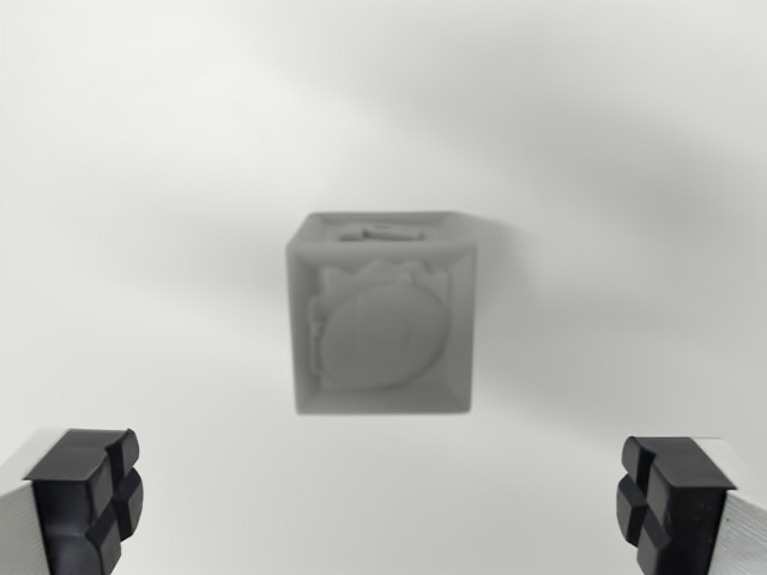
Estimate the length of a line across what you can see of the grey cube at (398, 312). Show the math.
Real size ≈ 5.3 cm
Opposite edges: (290, 312), (472, 312)
Size in pixels = 472 - 290 = 182 px
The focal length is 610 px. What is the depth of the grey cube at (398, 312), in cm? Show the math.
Depth = focal length * real size / size in pixels = 610 * 5.3 / 182 = 17.8 cm
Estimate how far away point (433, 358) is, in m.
0.182
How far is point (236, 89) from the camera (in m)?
0.210
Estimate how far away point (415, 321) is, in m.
0.178
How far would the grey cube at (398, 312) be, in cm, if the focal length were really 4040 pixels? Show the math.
Depth = focal length * real size / size in pixels = 4040 * 5.3 / 182 = 117.6 cm
